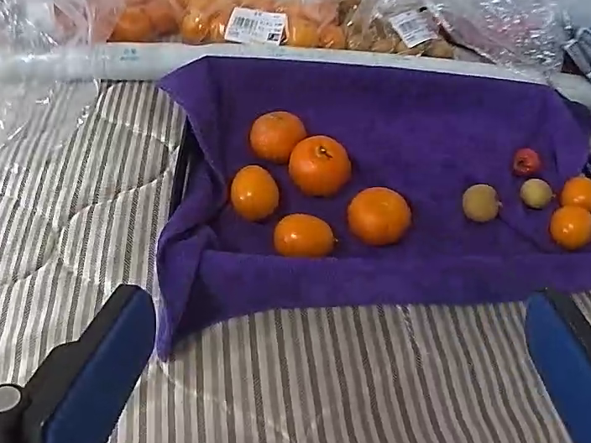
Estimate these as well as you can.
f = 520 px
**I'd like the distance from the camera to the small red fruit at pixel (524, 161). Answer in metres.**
~0.408 m.

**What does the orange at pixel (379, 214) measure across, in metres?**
~0.041 m.

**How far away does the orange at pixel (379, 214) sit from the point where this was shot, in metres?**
~0.328 m.

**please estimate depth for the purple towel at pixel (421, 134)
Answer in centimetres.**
~43.1 cm.

